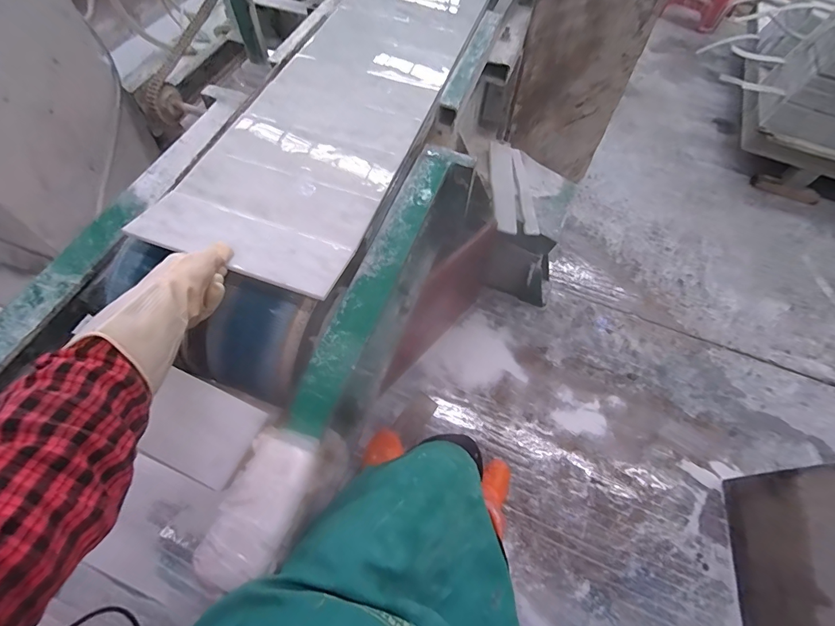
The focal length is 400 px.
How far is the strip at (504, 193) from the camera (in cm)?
113.1
